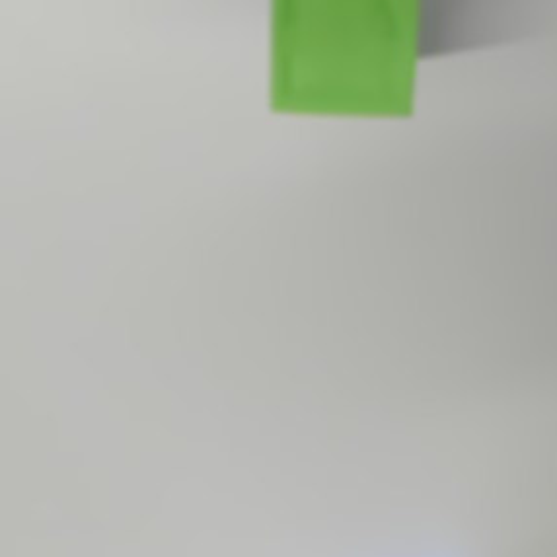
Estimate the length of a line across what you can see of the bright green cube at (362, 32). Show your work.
True size: about 5.2 cm
Endpoints: (273, 32), (417, 32)
Apparent size = 417 - 273 = 144 px
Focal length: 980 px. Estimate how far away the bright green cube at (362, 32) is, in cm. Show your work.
Distance from the camera = focal length * true size / apparent size = 980 * 5.2 / 144 = 35.4 cm
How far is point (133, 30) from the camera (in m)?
0.463
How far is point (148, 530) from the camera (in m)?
0.545
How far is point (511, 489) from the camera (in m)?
0.533
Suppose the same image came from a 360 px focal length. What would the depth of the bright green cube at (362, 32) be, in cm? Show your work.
Distance from the camera = focal length * true size / apparent size = 360 * 5.2 / 144 = 13.0 cm
